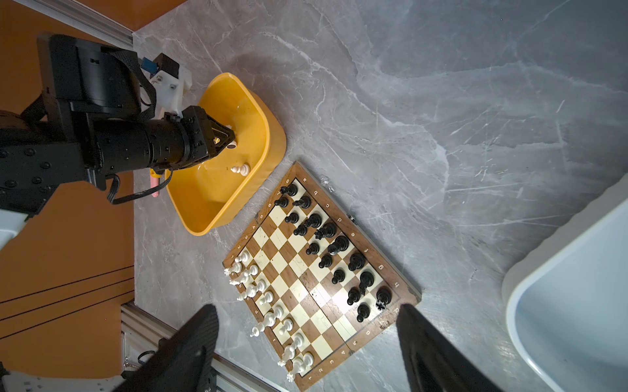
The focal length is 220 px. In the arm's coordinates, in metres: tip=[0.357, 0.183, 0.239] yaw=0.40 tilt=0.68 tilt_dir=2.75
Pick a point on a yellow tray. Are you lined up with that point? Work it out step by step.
Yellow tray: at (210, 192)
Spot straight below the gripper: (388, 230)
Error right in the image ~ -0.344 m
Error up in the image ~ 0.047 m
Image right, in the arm's axes = (cos(yaw), sin(yaw)) = (cos(0.40), sin(0.40)) = (0.921, 0.389)
Image up, in the arm's axes = (-sin(yaw), cos(yaw)) = (-0.389, 0.921)
Move = error right * image right + error up * image up = -0.344 * (0.921, 0.389) + 0.047 * (-0.389, 0.921) = (-0.335, -0.091) m
New position = tip + move = (0.357, 0.183) + (-0.335, -0.091) = (0.022, 0.092) m
Distance to move = sqrt((-0.335)**2 + (-0.091)**2) = 0.347 m
Lined up (within 0.02 m)? 0.347 >= 0.02, so no
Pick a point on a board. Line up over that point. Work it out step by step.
Board: at (310, 300)
Spot straight below the gripper: (388, 230)
Error right in the image ~ -0.109 m
Error up in the image ~ -0.104 m
Image right, in the arm's axes = (cos(yaw), sin(yaw)) = (cos(0.40), sin(0.40)) = (0.921, 0.389)
Image up, in the arm's axes = (-sin(yaw), cos(yaw)) = (-0.389, 0.921)
Move = error right * image right + error up * image up = -0.109 * (0.921, 0.389) + (-0.104) * (-0.389, 0.921) = (-0.060, -0.138) m
New position = tip + move = (0.357, 0.183) + (-0.060, -0.138) = (0.297, 0.045) m
Distance to move = sqrt((-0.060)**2 + (-0.138)**2) = 0.150 m
Already lined up (within 0.02 m)? 0.150 >= 0.02, so no
